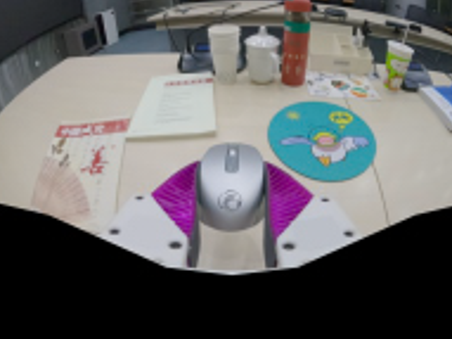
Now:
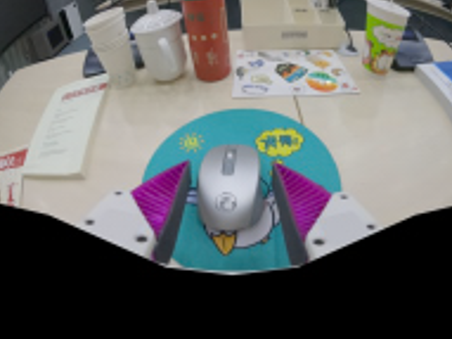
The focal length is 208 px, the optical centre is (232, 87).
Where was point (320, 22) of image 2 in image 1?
[358, 56]
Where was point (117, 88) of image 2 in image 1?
[221, 83]
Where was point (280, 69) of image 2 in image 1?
[334, 83]
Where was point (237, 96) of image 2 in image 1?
[313, 95]
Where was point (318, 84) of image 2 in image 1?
[357, 93]
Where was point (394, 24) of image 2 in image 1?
[402, 58]
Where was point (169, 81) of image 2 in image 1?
[264, 83]
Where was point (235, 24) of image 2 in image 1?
hidden
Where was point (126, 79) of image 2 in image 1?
[231, 77]
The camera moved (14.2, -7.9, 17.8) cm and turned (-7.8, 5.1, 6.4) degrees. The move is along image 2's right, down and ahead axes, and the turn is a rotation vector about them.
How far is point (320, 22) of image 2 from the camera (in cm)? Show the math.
Same point in image 1: (358, 56)
Lens distortion: too large to triangulate
Estimated depth ≈ 39.1 cm
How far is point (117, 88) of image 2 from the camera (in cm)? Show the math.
Same point in image 1: (221, 83)
Lens distortion: too large to triangulate
Estimated depth ≈ 36.2 cm
